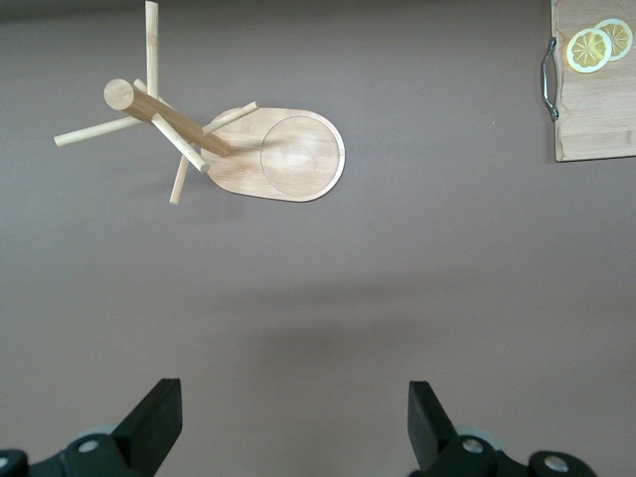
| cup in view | No. |
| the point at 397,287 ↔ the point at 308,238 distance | 15.8cm. |
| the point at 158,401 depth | 13.0cm. |
